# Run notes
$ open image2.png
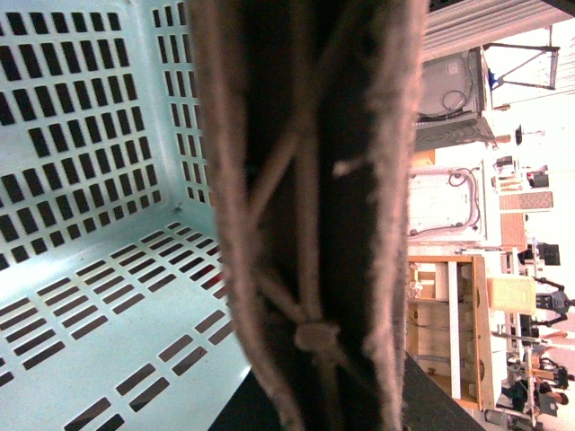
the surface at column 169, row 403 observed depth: 0.20 metres
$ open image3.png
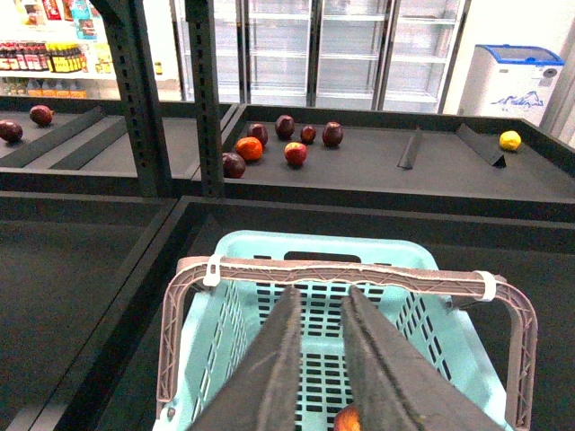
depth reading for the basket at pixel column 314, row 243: 0.48 metres
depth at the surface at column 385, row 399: 0.07 metres
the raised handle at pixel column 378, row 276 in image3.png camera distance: 0.26 metres
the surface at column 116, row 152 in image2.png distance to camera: 0.30 metres
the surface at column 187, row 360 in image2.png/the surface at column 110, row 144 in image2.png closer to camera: the surface at column 187, row 360 in image2.png
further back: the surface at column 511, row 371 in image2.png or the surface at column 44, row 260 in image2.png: the surface at column 44, row 260 in image2.png
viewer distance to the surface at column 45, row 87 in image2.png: 0.25 metres
